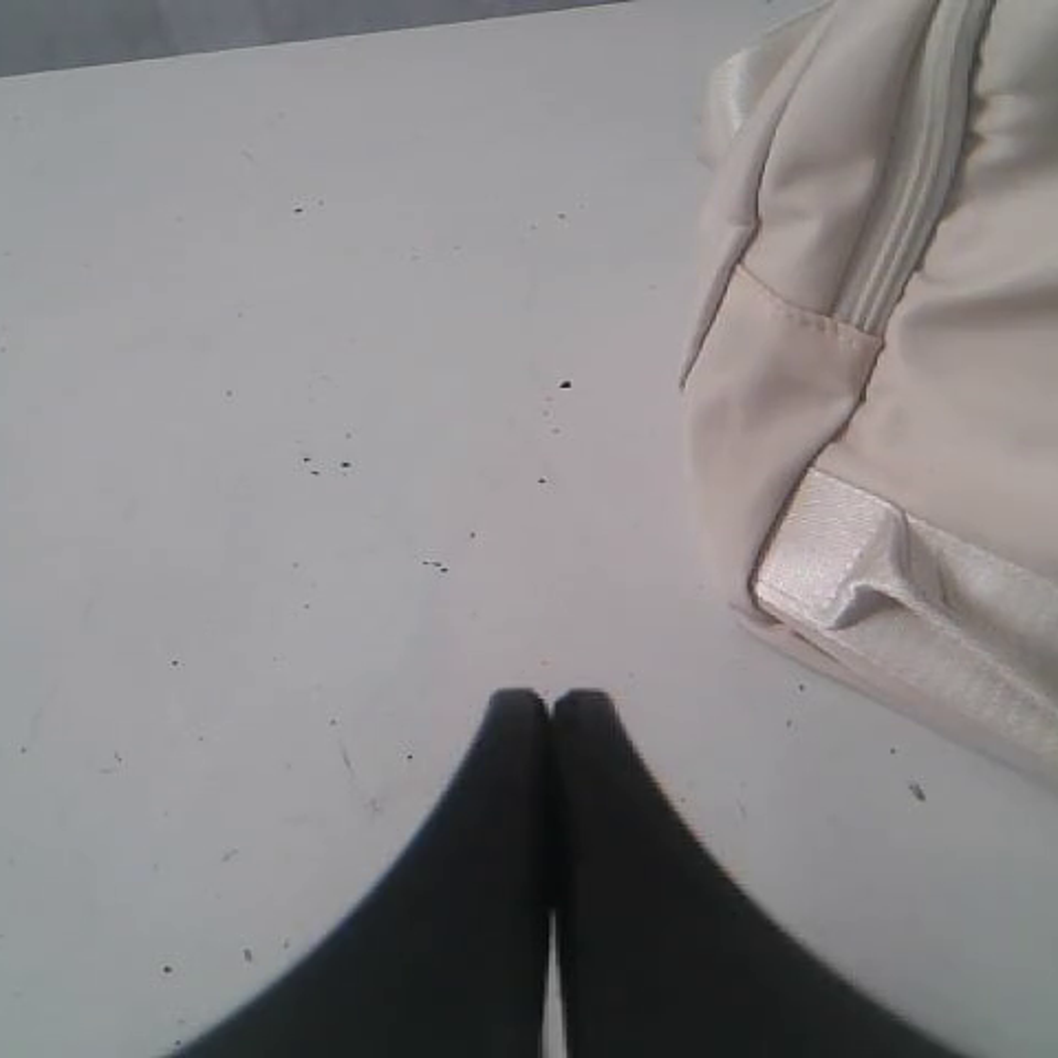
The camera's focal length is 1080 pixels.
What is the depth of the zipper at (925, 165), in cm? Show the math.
True size ≈ 1.5 cm
Opposite edges: (890, 154), (953, 175)
Size in the image = √((953 - 890)² + (175 - 154)²) = 66 px
Depth = focal length × true size / size in the image = 1080 × 1.5 / 66 = 24.5 cm
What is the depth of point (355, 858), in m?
0.254
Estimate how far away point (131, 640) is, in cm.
31.4
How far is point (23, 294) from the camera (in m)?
0.477
